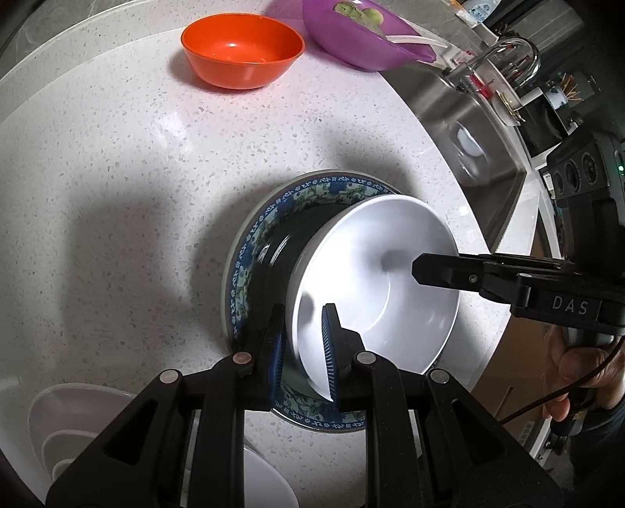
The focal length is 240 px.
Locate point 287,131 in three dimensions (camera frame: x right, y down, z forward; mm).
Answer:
(-20, -100, 174)

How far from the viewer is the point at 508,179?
0.610m

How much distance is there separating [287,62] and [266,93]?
39 millimetres

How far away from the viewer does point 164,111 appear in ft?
0.446

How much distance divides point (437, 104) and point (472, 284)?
2.485ft

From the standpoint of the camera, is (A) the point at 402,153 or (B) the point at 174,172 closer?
(B) the point at 174,172

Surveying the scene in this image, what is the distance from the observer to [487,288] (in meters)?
0.088

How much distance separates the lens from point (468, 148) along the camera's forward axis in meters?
0.705

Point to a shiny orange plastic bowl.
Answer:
(241, 48)

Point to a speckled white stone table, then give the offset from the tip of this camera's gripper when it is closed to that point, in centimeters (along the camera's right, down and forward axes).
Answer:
[116, 195], offset (-12.9, -7.4, -1.7)

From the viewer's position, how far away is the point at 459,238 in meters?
0.233

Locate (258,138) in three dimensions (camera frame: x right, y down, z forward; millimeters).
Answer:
(-41, -89, 162)

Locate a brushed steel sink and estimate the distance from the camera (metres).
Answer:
(469, 128), 0.687 metres

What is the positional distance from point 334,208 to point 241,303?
0.243 feet

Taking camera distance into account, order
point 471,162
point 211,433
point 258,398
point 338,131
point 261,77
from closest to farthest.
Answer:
point 211,433 → point 258,398 → point 261,77 → point 338,131 → point 471,162

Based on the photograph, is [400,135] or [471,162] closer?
[400,135]

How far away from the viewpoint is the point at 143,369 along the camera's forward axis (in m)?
0.101

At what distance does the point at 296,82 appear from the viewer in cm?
19.3

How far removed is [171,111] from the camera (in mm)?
139

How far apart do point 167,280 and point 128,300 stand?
0.095 ft
